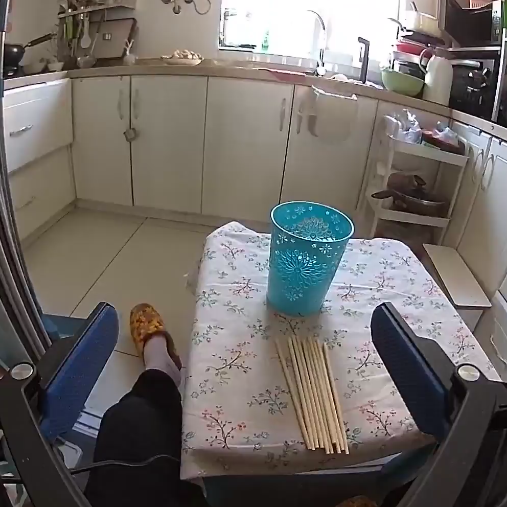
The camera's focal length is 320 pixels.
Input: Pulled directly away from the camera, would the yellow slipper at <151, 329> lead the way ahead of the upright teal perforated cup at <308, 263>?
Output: yes
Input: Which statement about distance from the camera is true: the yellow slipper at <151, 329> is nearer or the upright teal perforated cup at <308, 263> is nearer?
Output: the upright teal perforated cup is nearer
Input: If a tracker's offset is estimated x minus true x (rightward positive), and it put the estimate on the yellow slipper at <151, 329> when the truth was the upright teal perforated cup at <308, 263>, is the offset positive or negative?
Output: negative
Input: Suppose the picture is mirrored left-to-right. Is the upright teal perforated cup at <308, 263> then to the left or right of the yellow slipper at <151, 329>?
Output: left
